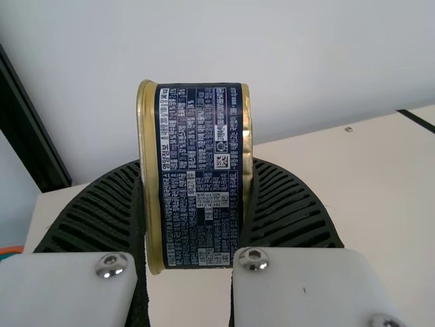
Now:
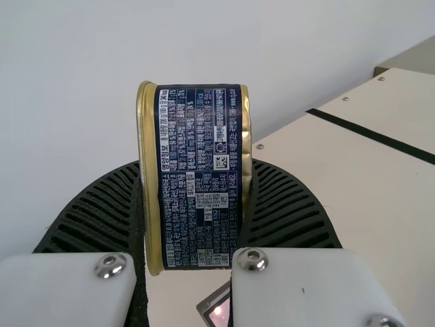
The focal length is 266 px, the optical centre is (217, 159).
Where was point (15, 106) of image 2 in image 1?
[178, 44]
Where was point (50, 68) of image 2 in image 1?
[212, 20]
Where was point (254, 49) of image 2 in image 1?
[369, 46]
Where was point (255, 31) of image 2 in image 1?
[376, 30]
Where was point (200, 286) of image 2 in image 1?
hidden
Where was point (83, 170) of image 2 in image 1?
hidden
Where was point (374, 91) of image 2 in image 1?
out of view
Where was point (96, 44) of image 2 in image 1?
[250, 10]
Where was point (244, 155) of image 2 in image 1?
moved
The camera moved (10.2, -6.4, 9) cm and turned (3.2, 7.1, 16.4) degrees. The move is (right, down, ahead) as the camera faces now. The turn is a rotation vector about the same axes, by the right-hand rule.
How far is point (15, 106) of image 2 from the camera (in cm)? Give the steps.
Same point in image 1: (178, 44)
Lens distortion: small
Without the rotation = (178, 44) rotated by (-3.2, -7.1, -16.4) degrees = (116, 78)
Shift in x = 116 - 15 = 101 px
Pixels from centre = 116 - 217 = -101 px
Depth = (focal length * move right - pixels from centre * move ahead) / shift = (266 * 10.2 - (-101) * 9) / 101 = (2713.2 - (-909)) / 101 = 3622.2 / 101 = 35.9 cm
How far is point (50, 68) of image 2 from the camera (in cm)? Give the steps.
Same point in image 1: (212, 20)
Lens distortion: small
Without the rotation = (212, 20) rotated by (-3.2, -7.1, -16.4) degrees = (143, 47)
Shift in x = 143 - 50 = 93 px
Pixels from centre = 143 - 217 = -74 px
Depth = (focal length * move right - pixels from centre * move ahead) / shift = (266 * 10.2 - (-74) * 9) / 93 = (2713.2 - (-666)) / 93 = 3379.2 / 93 = 36.3 cm
